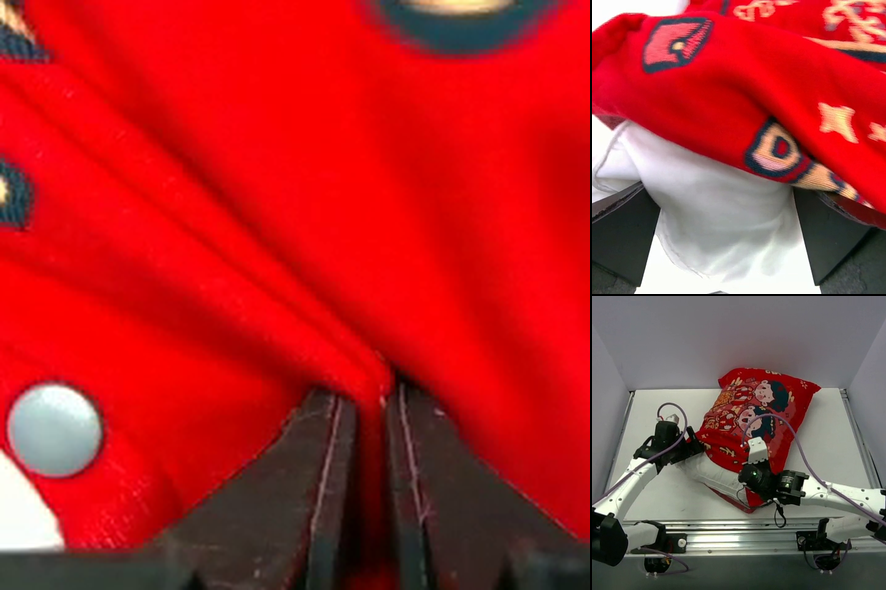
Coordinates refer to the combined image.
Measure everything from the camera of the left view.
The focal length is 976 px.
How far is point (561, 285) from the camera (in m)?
0.130
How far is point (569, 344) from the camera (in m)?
0.132
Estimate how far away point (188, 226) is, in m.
0.131
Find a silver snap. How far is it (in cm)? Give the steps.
Pixel: (55, 428)
Edges: (53, 383), (53, 477)
Size in pixels = 477 − 383 = 94 px
Physical size ≈ 1.3 cm
Depth = focal length × physical size / size in pixels = 976 × 1.3 / 94 = 13.5 cm
